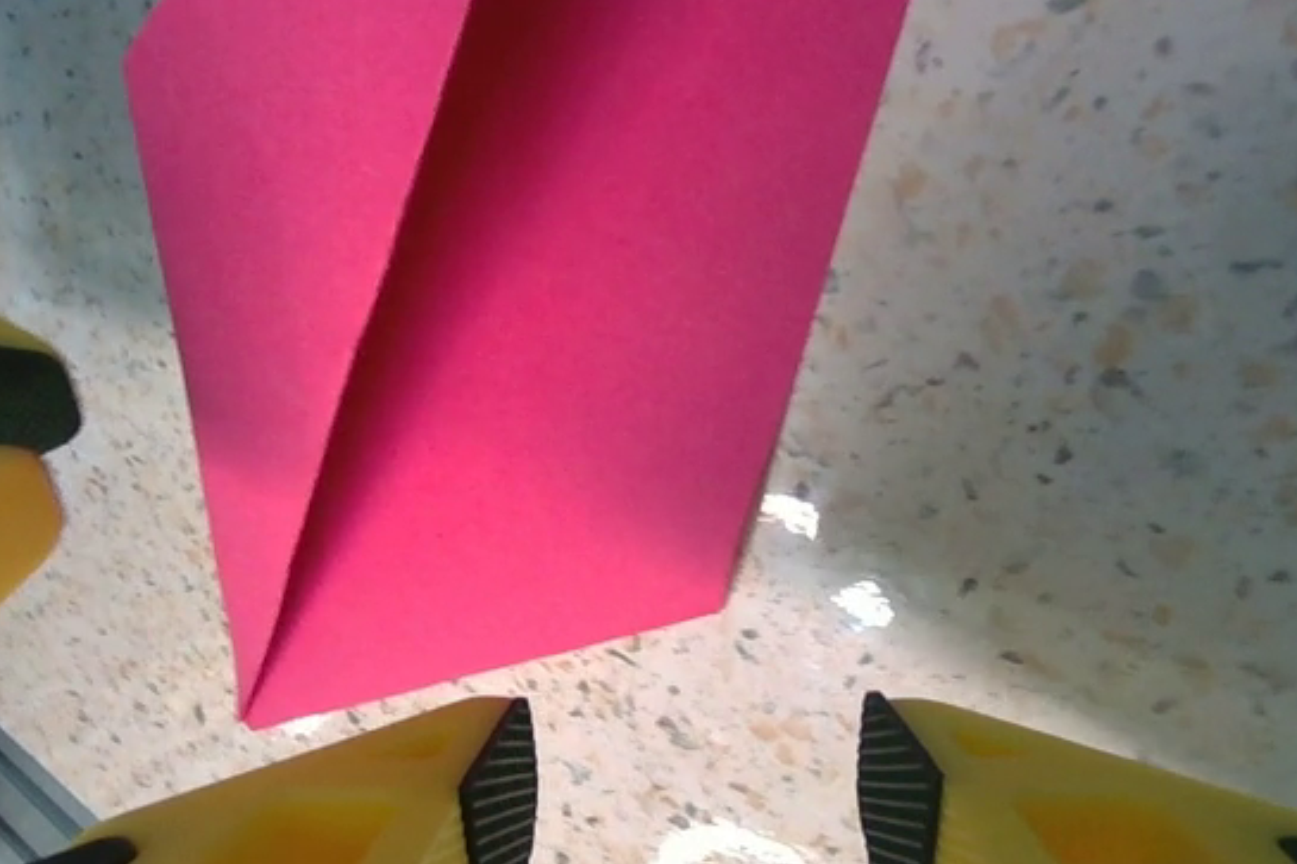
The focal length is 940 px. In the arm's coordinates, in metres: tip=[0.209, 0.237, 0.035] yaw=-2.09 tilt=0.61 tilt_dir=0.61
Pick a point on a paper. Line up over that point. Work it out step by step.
Paper: at (562, 246)
Going straight down, the gripper lands at: (818, 633)
Error right in the image ≈ -0.034 m
Error up in the image ≈ 0.048 m
Image right, in the arm's axes = (cos(yaw), sin(yaw)) = (cos(-2.09), sin(-2.09)) = (-0.496, -0.868)
Image up, in the arm's axes = (-sin(yaw), cos(yaw)) = (0.868, -0.496)
Move = error right * image right + error up * image up = -0.034 * (-0.496, -0.868) + 0.048 * (0.868, -0.496) = (0.059, 0.006) m
New position = tip + move = (0.209, 0.237) + (0.059, 0.006) = (0.268, 0.243) m
Distance to move = sqrt(0.059^2 + 0.006^2) = 0.059 m
Lined up before the move (within 0.02 m)? 0.059 >= 0.02, so no
